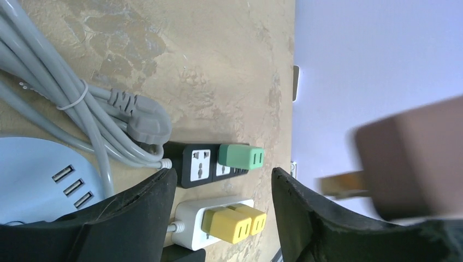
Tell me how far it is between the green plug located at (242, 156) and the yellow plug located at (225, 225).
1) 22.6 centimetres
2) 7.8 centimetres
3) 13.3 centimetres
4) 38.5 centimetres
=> 2) 7.8 centimetres
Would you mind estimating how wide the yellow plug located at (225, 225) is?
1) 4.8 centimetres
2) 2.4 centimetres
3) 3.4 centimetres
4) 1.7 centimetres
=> 3) 3.4 centimetres
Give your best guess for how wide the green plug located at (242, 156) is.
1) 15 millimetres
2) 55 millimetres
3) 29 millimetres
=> 3) 29 millimetres
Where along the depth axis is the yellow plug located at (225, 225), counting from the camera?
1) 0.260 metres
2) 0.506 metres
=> 1) 0.260 metres
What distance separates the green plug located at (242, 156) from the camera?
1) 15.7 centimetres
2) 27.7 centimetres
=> 2) 27.7 centimetres
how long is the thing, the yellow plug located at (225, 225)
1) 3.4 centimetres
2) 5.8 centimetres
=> 2) 5.8 centimetres
